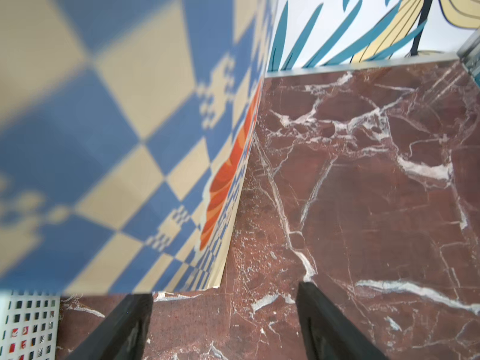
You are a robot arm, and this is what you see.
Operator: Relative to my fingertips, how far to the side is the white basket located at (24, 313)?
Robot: left: 19 centimeters
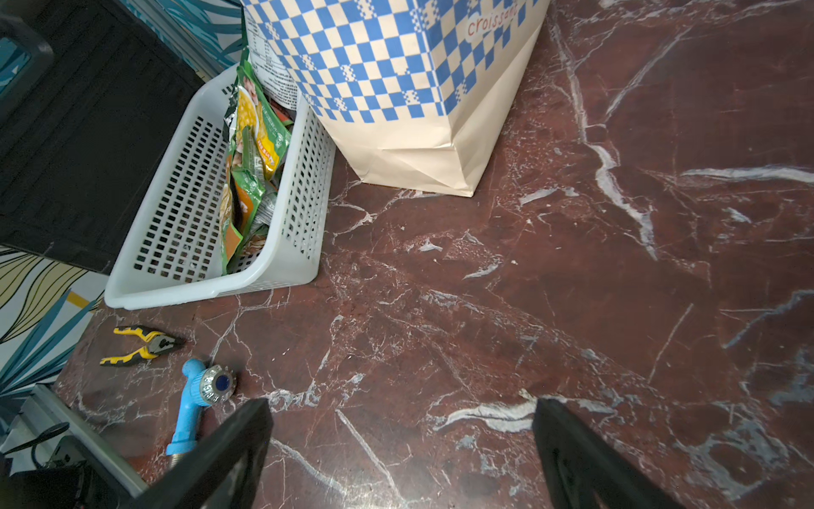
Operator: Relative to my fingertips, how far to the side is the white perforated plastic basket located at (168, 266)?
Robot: left: 32 centimeters
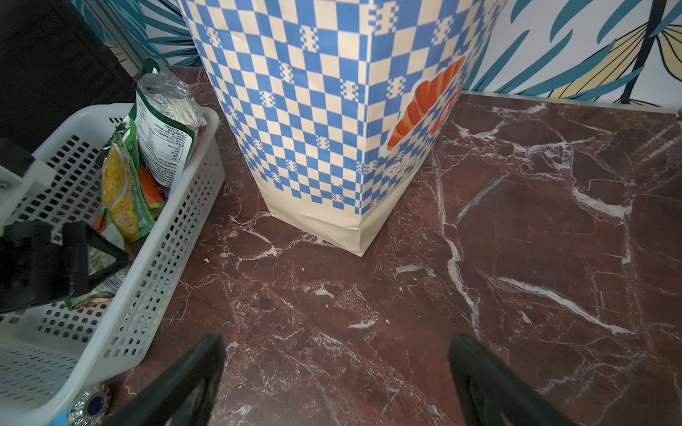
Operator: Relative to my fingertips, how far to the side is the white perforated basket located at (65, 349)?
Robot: left: 35 centimeters
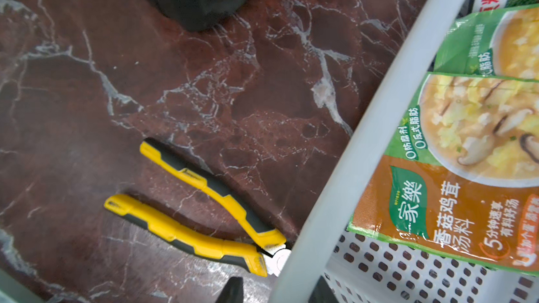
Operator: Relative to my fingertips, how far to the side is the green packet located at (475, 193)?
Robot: right: 13 centimeters
